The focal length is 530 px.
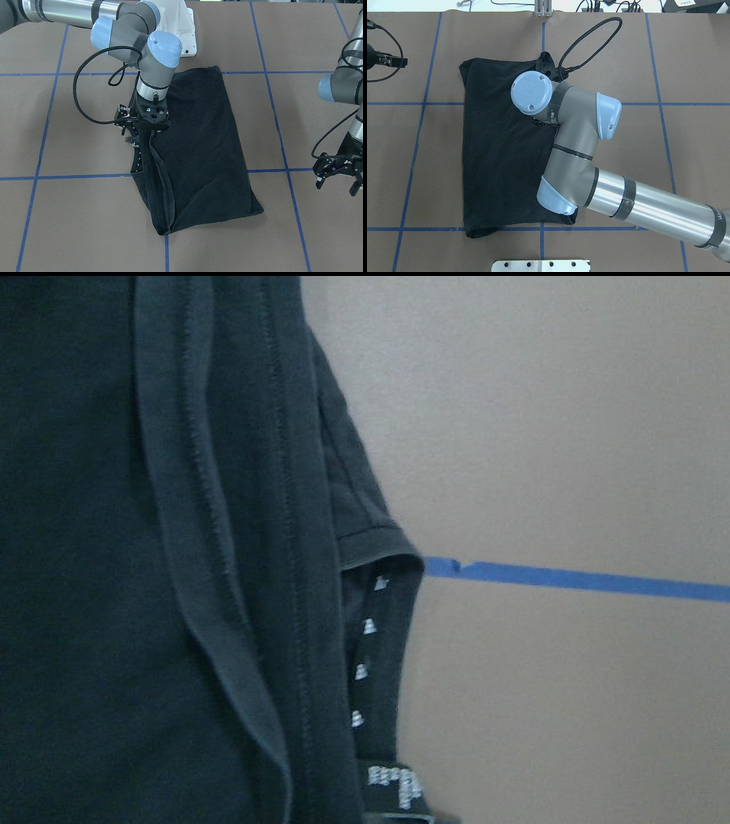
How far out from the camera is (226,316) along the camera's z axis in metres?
0.242

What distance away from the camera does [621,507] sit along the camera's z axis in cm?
30.2

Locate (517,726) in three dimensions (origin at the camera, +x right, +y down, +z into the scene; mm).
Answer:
(72, 86, 254)

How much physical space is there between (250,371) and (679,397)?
27.0 cm

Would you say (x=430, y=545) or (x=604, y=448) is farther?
(x=604, y=448)

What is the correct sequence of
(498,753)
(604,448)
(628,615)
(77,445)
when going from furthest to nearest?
(604,448), (628,615), (498,753), (77,445)

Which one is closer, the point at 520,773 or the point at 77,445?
the point at 77,445

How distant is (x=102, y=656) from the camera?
0.197 metres

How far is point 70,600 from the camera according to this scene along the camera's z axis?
0.651 ft

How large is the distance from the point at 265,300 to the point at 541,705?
0.235m

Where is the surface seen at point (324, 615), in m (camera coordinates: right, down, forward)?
(-0.018, 0.029, 0.227)

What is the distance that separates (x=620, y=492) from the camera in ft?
0.995

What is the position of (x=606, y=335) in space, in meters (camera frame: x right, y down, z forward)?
(0.149, -0.132, 0.327)

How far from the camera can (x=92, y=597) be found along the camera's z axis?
7.92 inches

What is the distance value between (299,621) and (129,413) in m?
0.112

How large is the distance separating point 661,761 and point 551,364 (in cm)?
22.6

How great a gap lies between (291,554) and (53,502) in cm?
9.3

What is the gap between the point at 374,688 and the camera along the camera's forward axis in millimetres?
232

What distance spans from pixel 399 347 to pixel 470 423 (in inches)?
2.18

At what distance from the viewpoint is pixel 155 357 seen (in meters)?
0.226

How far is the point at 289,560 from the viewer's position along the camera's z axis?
227mm

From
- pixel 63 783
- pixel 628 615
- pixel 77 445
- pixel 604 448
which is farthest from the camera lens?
pixel 604 448

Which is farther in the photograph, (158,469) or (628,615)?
(628,615)
